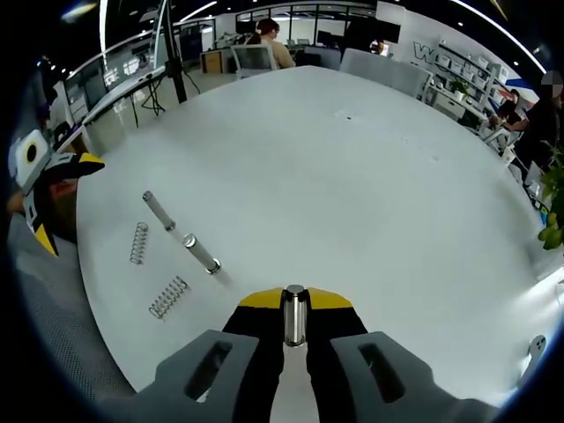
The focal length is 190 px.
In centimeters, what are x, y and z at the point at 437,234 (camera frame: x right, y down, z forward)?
(20.2, 3.6, 19.4)

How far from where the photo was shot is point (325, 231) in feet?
0.65

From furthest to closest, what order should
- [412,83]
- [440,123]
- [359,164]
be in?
[412,83], [440,123], [359,164]

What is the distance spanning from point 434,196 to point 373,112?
1.017 ft

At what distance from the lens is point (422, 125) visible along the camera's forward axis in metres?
0.43

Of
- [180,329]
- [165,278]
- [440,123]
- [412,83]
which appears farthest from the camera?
[412,83]

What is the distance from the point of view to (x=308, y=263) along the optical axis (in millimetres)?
175

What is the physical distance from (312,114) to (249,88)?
0.957ft

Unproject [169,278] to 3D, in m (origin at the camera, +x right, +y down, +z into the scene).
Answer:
(-0.124, 0.073, 0.155)

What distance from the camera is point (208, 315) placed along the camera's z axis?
0.455 feet

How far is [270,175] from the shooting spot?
9.81 inches

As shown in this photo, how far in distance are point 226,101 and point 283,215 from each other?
417 millimetres

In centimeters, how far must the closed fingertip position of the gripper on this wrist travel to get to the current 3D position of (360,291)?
7.3

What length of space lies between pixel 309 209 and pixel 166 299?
0.19 metres

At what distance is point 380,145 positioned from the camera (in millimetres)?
315

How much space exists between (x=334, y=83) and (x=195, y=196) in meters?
0.68

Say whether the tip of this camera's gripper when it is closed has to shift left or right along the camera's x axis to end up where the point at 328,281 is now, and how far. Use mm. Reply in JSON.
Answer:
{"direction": "right", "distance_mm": 32}

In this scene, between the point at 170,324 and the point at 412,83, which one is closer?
the point at 170,324

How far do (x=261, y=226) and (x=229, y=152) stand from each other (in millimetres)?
152

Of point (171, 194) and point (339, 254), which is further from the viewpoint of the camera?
point (171, 194)

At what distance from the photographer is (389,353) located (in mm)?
42

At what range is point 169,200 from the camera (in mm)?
219

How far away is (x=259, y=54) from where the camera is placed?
4.078 feet

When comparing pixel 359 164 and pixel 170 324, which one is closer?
pixel 170 324

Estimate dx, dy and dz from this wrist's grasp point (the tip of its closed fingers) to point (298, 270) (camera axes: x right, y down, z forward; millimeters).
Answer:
(4, -2, 45)

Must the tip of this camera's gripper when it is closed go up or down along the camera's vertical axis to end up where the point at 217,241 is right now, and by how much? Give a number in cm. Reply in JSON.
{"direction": "up", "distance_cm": 2.6}

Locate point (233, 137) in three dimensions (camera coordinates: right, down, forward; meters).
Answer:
(-0.103, -0.130, 0.314)
